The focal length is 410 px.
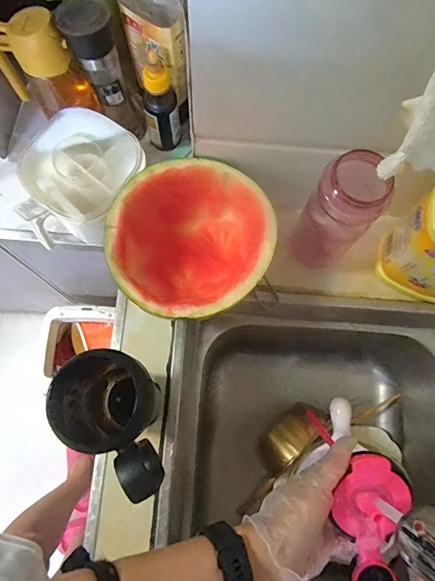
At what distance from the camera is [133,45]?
0.53 metres

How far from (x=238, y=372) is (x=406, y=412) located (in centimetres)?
28.7

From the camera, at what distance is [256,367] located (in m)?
0.75

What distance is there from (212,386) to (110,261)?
13.47 inches

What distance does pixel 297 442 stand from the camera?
0.62 meters

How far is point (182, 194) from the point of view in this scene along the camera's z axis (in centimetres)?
52.7

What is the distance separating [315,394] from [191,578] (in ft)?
1.51

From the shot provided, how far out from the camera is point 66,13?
1.508 feet

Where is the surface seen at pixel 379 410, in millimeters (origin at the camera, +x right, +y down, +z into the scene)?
(277, 206, 708)

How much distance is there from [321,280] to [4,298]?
111.8cm

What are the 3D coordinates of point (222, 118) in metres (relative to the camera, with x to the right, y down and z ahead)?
(0.005, -0.181, 0.436)

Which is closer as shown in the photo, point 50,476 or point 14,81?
point 14,81

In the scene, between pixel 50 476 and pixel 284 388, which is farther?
pixel 50 476

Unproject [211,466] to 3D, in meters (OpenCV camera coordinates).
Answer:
(-0.010, 0.293, 0.688)

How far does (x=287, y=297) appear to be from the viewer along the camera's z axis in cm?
55.6

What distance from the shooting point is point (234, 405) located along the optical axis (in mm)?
727

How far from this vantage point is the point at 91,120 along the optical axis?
20.19 inches

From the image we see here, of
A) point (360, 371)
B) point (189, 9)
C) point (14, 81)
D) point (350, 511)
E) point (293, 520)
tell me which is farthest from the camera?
point (360, 371)

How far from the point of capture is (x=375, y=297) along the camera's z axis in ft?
1.88

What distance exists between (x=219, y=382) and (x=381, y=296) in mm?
314

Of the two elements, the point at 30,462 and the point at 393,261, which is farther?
the point at 30,462

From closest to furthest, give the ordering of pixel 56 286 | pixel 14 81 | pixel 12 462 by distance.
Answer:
1. pixel 14 81
2. pixel 56 286
3. pixel 12 462

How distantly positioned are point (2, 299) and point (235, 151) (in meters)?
1.12
